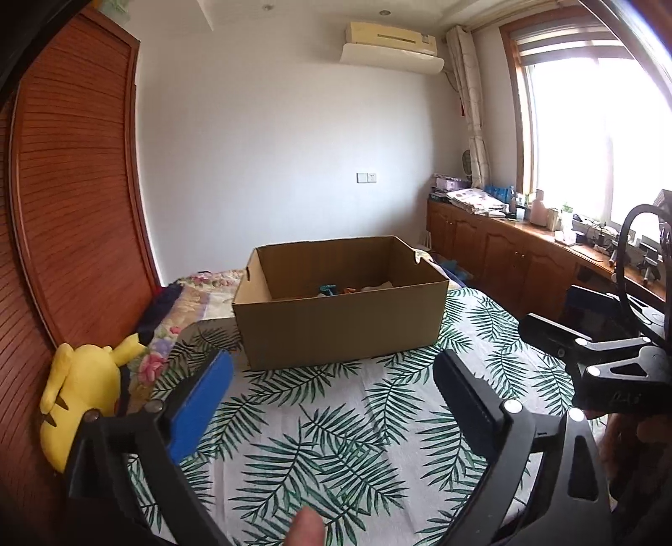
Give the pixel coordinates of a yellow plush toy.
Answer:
(80, 395)

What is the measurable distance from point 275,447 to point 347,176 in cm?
203.5

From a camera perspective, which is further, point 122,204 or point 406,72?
point 406,72

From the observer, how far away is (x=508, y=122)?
53.89 inches

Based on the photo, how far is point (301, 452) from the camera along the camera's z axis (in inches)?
9.53

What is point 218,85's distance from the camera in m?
1.46

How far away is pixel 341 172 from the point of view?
1972 millimetres

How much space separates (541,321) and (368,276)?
464 millimetres

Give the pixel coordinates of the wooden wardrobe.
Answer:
(63, 210)

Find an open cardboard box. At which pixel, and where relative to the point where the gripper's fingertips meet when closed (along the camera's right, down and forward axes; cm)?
[340, 324], offset (1.0, 2.7, 21.5)

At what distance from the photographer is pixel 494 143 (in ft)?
5.22

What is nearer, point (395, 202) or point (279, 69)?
point (279, 69)

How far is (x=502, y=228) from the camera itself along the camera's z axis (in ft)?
4.42

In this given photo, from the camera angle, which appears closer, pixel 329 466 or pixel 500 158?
pixel 329 466

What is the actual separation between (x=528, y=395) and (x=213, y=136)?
2.24 metres

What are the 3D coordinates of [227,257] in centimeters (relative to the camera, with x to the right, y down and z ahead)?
(-91.1, -18.1, 207.1)

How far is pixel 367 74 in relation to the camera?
1.64 m

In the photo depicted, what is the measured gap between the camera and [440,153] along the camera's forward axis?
6.667 ft

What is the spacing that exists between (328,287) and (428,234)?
1.97m

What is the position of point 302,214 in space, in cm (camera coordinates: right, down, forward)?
(-25.8, -51.9, 205.9)

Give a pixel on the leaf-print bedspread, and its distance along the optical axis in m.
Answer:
(336, 441), 0.256 m
